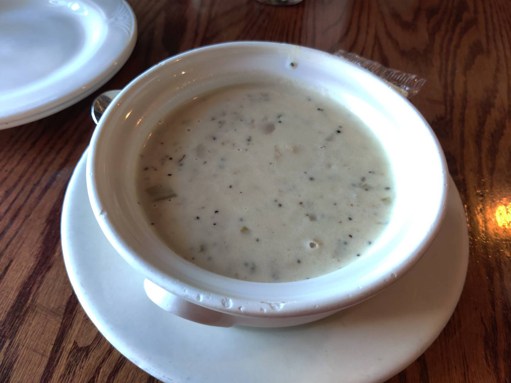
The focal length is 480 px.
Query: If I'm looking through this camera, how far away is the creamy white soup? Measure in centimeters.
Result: About 19.7 cm
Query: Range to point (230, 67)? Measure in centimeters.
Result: About 22.9 cm
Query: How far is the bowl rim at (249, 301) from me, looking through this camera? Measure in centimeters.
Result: About 14.5 cm
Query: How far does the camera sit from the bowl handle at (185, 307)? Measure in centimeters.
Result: About 15.7 cm
